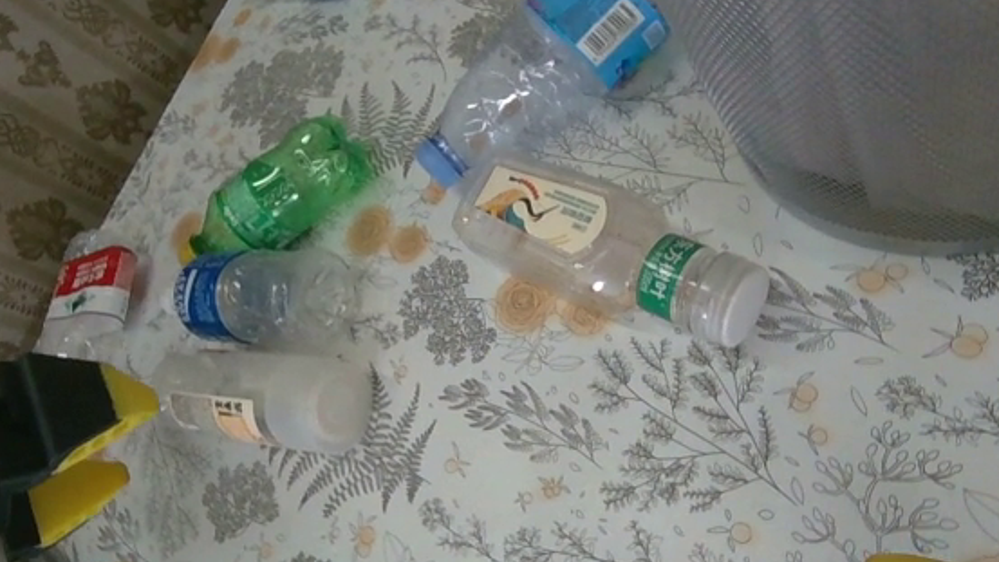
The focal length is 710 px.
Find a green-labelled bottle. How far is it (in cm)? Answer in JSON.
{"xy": [284, 192], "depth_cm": 48.7}
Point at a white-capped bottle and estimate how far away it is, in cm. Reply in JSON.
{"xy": [569, 232], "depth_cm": 34.2}
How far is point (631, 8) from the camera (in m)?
0.392
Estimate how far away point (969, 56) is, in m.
0.191
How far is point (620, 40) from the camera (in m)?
0.395
